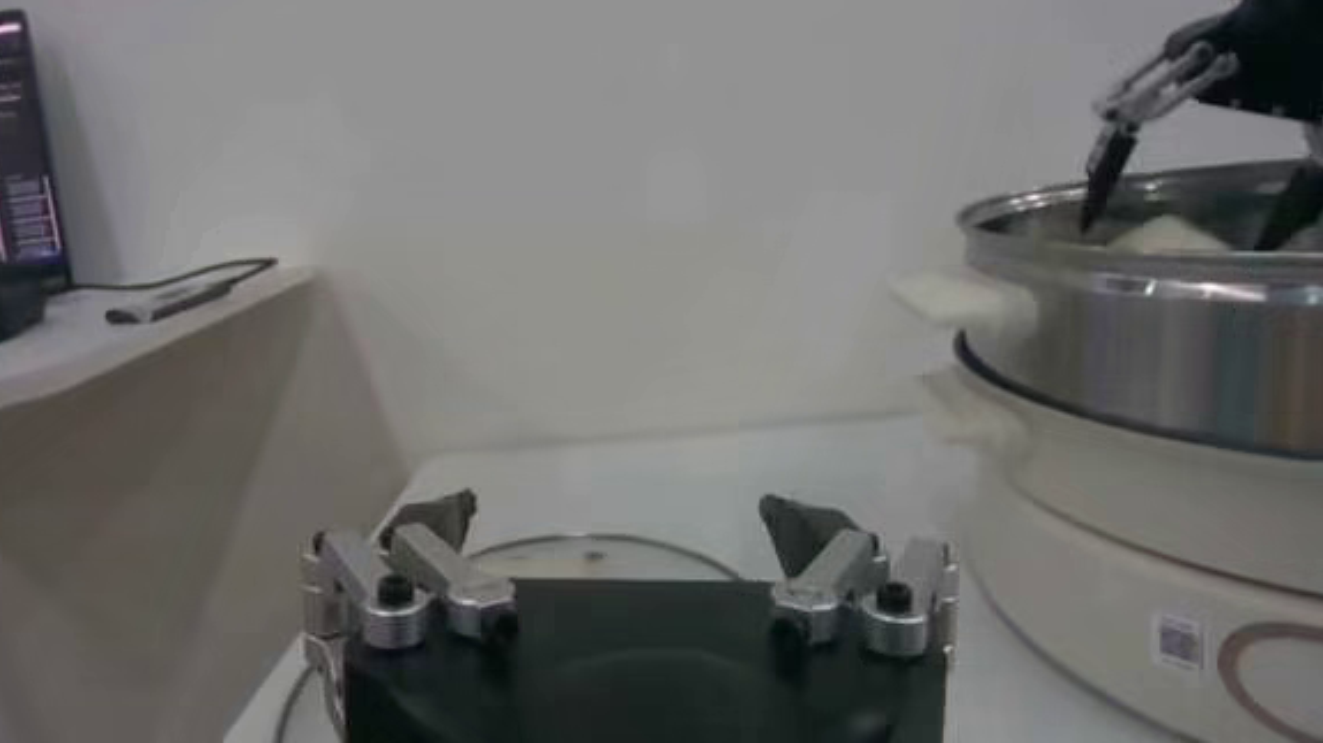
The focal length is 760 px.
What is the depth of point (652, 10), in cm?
63.8
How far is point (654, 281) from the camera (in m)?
0.692
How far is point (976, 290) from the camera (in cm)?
36.5
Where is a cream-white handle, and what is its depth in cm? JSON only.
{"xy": [972, 302], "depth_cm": 35.7}
